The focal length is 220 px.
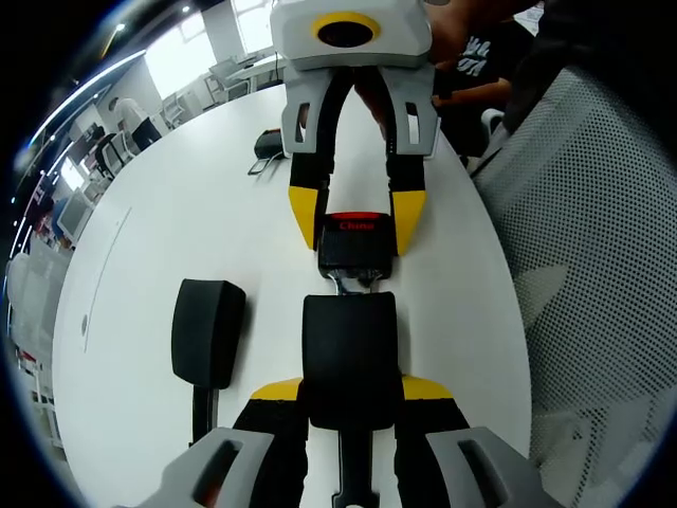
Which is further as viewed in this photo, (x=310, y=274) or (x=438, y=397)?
(x=310, y=274)

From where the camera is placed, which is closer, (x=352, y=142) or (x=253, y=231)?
(x=253, y=231)

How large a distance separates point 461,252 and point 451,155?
0.437 feet

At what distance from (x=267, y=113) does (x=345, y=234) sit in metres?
0.351

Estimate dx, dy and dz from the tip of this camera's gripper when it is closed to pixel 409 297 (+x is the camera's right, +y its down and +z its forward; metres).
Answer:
(0.037, -0.040, 0.030)

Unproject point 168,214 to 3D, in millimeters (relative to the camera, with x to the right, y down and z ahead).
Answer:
(-240, -75, 221)

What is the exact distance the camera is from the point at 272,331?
0.469 ft

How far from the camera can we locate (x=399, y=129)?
0.112 metres

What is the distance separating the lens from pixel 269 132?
0.225 metres

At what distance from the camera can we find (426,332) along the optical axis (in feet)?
0.438

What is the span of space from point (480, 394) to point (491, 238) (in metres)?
0.122

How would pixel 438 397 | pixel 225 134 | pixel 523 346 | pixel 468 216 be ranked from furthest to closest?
pixel 225 134 → pixel 468 216 → pixel 523 346 → pixel 438 397

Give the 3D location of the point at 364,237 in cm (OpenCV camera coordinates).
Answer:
(1.0, -2.1, 14.5)

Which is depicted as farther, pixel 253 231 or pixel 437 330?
pixel 253 231

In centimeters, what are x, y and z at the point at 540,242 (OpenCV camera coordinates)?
(16.0, -2.3, 13.7)

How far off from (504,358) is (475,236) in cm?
9.8

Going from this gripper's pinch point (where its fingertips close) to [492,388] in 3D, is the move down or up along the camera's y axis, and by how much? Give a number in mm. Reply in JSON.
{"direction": "down", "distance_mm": 19}

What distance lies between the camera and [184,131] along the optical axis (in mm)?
398

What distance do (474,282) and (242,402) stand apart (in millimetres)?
183

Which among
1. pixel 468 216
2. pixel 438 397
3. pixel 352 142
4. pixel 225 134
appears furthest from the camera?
pixel 225 134

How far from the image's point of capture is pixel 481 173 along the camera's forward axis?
192 mm

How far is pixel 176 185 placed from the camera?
252mm

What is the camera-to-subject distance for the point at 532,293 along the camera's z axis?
0.467ft

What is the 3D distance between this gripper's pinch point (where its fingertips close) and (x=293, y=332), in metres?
0.051

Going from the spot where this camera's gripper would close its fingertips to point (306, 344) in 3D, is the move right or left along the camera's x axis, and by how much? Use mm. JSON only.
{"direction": "left", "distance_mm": 25}

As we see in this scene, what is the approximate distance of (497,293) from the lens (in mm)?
139

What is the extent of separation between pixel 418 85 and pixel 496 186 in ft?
0.448
